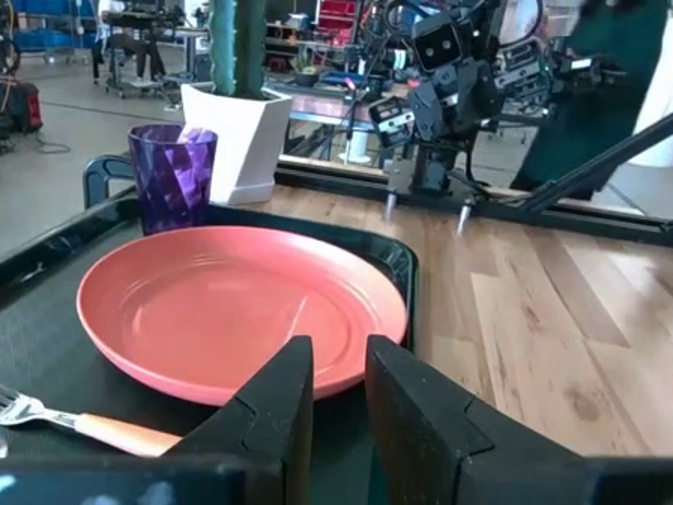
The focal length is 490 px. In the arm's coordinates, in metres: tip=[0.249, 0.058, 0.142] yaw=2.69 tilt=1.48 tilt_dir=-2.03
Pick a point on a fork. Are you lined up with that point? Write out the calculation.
Fork: at (11, 408)
Spot straight below the gripper: below the picture
Offset right in the picture ≈ -0.171 m
Offset up in the picture ≈ 0.134 m
Picture right, in the arm's axes = (cos(yaw), sin(yaw)) = (cos(2.69), sin(2.69)) = (-0.900, 0.436)
Picture up, in the arm's axes = (-sin(yaw), cos(yaw)) = (-0.436, -0.900)
Move = offset right × picture right + offset up × picture up = -0.171 × (-0.900, 0.436) + 0.134 × (-0.436, -0.900) = (0.095, -0.195) m
Target = tip + move = (0.249, 0.058) + (0.095, -0.195) = (0.344, -0.137) m
Length of the move = √(0.095² + (-0.195)²) = 0.217 m
Lined up (within 0.02 m)? 0.217 ≥ 0.02, so no
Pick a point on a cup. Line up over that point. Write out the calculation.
Cup: at (173, 149)
Spot straight below the gripper: below the picture
Offset right in the picture ≈ -0.130 m
Offset up in the picture ≈ 0.377 m
Picture right, in the arm's axes = (cos(yaw), sin(yaw)) = (cos(2.69), sin(2.69)) = (-0.900, 0.436)
Picture up, in the arm's axes = (-sin(yaw), cos(yaw)) = (-0.436, -0.900)
Move = offset right × picture right + offset up × picture up = -0.130 × (-0.900, 0.436) + 0.377 × (-0.436, -0.900) = (-0.047, -0.396) m
Target = tip + move = (0.249, 0.058) + (-0.047, -0.396) = (0.202, -0.338) m
Length of the move = √((-0.047)² + (-0.396)²) = 0.399 m
Lined up before moving (within 0.02 m)? 0.399 ≥ 0.02, so no
